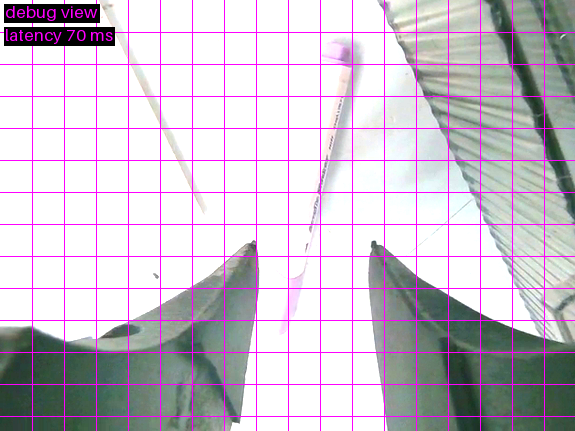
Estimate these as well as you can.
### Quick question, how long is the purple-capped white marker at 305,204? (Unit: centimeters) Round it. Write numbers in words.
Thirteen centimetres.

